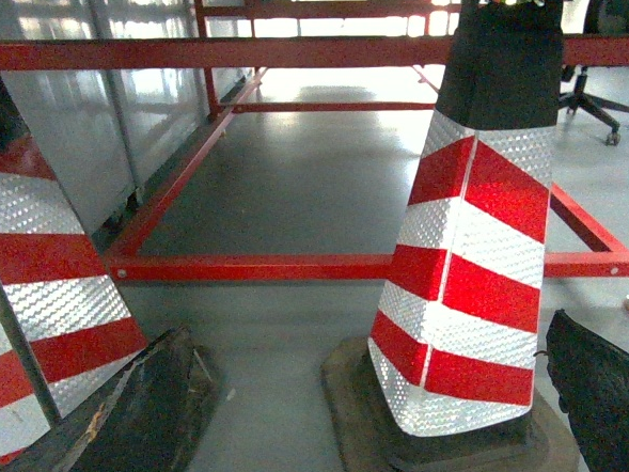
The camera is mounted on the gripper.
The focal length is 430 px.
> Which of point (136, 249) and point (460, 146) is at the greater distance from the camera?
point (136, 249)
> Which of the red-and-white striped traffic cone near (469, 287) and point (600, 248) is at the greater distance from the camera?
point (600, 248)
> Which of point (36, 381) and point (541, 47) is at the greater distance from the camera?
point (36, 381)
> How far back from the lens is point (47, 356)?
48.6 centimeters
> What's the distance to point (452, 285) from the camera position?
48.5 centimeters
